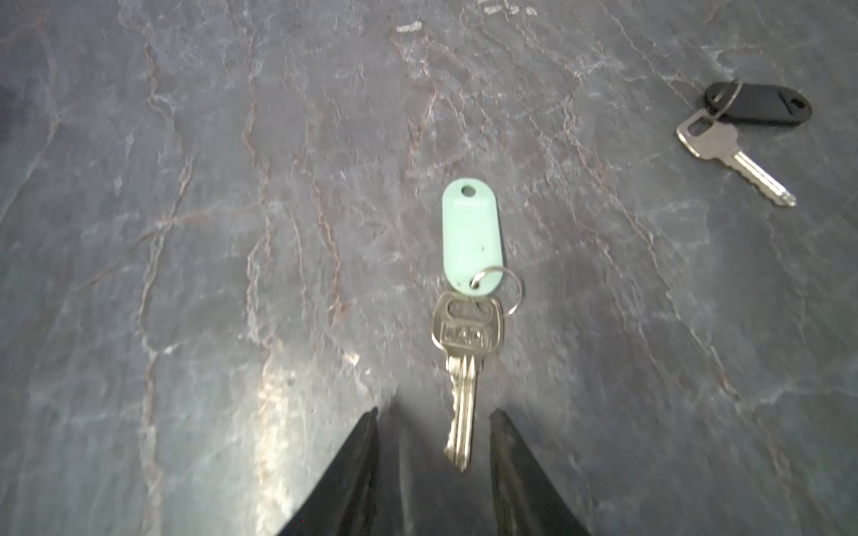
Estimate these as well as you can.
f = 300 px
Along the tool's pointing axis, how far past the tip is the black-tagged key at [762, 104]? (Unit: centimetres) Still 9.4 cm.
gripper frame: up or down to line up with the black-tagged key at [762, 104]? Go up.
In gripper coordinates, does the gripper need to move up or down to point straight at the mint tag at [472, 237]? Go up.
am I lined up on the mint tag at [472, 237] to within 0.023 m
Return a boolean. False
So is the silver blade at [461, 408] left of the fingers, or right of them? Right.
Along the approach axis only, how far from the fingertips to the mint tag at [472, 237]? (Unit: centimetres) I'd say 4.7 cm.
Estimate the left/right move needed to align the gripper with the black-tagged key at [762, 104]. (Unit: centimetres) My estimate is 15.7 cm right.
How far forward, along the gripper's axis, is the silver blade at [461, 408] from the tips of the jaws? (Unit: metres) 0.007 m ahead.
